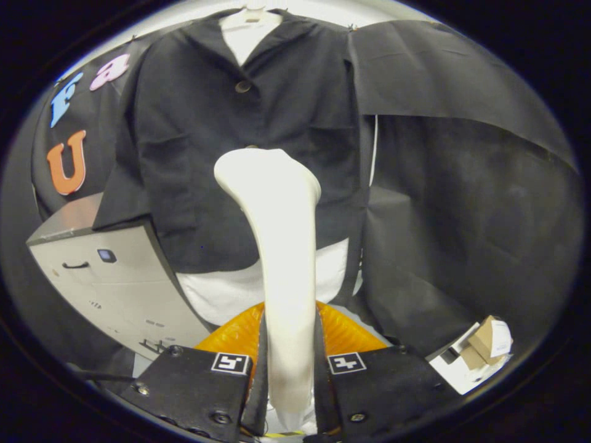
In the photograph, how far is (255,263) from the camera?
0.279 metres

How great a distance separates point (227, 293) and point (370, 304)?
1060mm

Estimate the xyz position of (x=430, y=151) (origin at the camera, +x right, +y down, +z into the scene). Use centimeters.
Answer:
(51.3, -30.9, 57.5)

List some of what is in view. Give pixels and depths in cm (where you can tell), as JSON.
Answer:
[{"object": "white garment", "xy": [226, 295], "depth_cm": 29.5}, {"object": "grey cabinet", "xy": [109, 277]}, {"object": "garment steamer", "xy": [278, 245], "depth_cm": 11.9}, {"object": "dark short-sleeved shirt", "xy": [214, 123], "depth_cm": 22.3}]

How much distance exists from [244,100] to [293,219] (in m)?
0.229

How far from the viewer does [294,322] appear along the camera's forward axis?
0.102 meters

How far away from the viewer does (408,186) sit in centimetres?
74.0

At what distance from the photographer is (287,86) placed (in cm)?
23.6

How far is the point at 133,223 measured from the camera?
22.8 cm

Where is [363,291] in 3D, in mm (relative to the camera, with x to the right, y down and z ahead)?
(431, 509, 1128)

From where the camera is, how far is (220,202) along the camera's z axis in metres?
0.256

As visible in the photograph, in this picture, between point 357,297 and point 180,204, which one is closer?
point 180,204

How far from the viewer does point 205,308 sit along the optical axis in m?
0.297

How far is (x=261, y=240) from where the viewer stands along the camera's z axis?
122 mm

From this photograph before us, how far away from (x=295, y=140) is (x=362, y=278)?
1.059 meters

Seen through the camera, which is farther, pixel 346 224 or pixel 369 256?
pixel 369 256

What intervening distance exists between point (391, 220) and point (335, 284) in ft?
2.041
